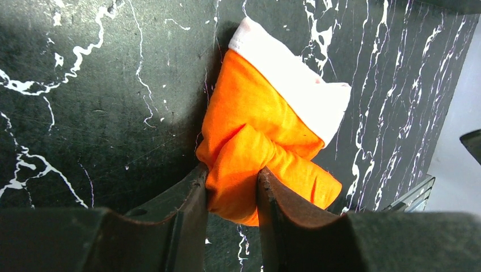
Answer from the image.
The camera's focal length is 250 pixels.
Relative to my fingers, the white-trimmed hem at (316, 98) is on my right.
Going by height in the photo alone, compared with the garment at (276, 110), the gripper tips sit lower.
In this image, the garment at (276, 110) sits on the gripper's right.
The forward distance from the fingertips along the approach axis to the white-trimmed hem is 3cm.
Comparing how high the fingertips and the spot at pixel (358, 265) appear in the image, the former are higher.
